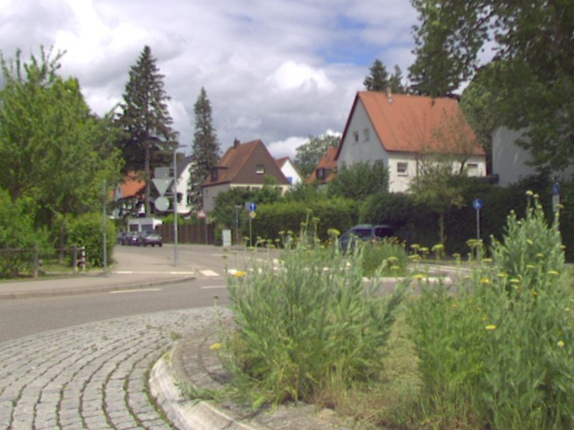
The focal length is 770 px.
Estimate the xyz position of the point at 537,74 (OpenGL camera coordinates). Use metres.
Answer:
(13.12, 7.14, -40.09)

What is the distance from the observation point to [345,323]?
5554 mm

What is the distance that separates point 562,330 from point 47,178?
20776 millimetres

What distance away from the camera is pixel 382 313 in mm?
5420

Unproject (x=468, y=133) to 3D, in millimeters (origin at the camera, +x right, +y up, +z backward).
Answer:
(12585, 5521, -53153)

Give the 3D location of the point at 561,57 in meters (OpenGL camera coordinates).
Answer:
(13.17, 7.31, -36.66)

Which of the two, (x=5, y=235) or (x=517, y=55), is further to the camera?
(x=517, y=55)

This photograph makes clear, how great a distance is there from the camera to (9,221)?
21352 millimetres

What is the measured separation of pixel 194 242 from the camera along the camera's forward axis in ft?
245

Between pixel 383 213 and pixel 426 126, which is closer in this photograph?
pixel 383 213

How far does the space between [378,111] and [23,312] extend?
47858 millimetres

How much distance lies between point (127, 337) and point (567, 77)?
31710mm

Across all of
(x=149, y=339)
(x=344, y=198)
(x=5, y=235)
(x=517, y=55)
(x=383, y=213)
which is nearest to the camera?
(x=149, y=339)

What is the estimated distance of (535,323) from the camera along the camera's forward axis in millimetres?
4495

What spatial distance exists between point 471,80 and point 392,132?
19.9 m

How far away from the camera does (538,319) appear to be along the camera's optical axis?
453 centimetres

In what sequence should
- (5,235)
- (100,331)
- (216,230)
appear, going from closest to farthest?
(100,331), (5,235), (216,230)

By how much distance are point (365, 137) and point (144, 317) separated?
4847 centimetres

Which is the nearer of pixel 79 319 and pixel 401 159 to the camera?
pixel 79 319

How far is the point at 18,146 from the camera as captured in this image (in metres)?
23.6

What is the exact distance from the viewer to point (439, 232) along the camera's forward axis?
131ft

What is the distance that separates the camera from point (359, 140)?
199 ft

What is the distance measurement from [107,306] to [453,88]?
29949 millimetres
